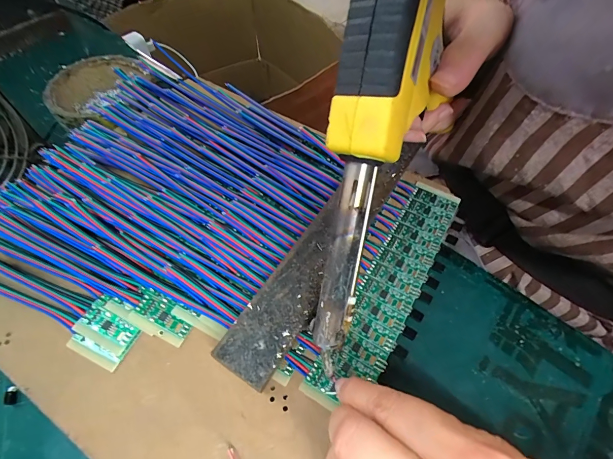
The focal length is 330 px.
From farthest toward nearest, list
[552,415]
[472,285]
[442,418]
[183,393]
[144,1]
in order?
[144,1]
[472,285]
[552,415]
[183,393]
[442,418]

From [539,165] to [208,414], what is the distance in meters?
0.228

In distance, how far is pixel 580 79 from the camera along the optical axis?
152 millimetres

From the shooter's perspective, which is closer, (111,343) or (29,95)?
(111,343)

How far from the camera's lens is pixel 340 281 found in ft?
0.484

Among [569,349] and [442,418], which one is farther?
[569,349]

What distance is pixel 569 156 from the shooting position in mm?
180

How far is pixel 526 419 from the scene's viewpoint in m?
0.194

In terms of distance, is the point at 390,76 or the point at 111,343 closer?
the point at 390,76

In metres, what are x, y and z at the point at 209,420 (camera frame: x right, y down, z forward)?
(-0.048, 0.095, 0.164)

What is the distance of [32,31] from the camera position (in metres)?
0.379

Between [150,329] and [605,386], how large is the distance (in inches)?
10.79

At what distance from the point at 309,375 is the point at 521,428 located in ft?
0.426

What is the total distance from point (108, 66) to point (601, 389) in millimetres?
463

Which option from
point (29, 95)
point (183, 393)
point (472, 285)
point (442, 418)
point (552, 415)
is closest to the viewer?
point (442, 418)

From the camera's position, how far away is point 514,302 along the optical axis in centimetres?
23.3

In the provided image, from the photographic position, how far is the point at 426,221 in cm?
22.9

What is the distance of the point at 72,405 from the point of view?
0.166 m

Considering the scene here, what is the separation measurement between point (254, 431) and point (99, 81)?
34.2 centimetres

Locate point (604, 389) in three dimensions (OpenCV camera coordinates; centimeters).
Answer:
(18.2, 9.8, 20.2)

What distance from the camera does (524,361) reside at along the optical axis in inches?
8.30

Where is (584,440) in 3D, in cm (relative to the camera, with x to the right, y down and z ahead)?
(15.8, 12.0, 18.8)

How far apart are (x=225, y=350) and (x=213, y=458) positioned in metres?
0.049
